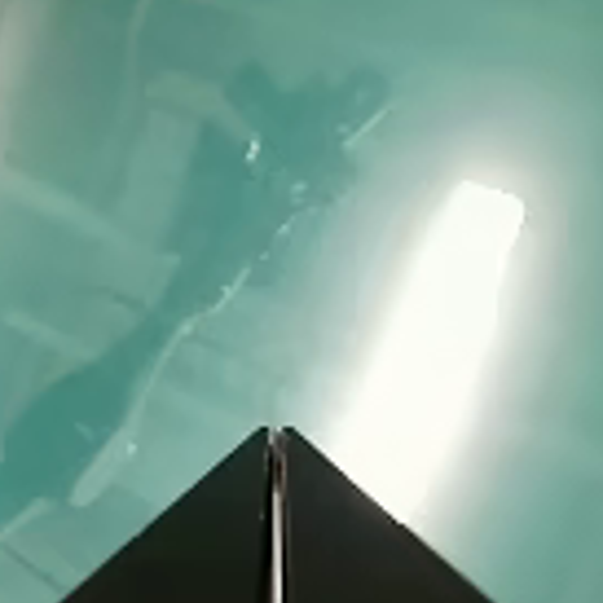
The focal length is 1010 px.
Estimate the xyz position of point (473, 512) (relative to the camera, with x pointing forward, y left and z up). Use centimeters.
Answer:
(42.2, -7.0, -8.7)

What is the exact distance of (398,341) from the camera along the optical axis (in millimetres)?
441

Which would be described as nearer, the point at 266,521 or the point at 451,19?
the point at 266,521

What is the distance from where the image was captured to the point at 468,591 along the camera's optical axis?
4.34 inches

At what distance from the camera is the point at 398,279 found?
1.454ft

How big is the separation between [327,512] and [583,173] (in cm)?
31.3

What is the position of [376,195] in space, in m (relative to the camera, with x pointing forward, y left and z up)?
(0.450, -0.033, 0.047)

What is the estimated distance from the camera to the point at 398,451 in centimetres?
43.7

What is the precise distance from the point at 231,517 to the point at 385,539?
0.020 metres

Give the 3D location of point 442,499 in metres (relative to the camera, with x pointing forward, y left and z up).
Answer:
(0.428, -0.059, -0.083)

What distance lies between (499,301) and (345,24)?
145 millimetres

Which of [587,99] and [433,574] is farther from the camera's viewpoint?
[587,99]

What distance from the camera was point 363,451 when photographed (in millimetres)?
444

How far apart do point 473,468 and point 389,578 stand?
320 mm

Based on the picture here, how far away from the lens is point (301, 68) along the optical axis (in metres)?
0.471

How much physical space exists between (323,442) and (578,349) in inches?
4.62

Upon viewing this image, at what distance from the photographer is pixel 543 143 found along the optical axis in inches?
16.57

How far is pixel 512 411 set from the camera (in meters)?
0.418

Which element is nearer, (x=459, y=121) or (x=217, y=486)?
(x=217, y=486)

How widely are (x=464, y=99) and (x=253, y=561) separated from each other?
338 millimetres

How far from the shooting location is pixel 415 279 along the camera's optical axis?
0.440m
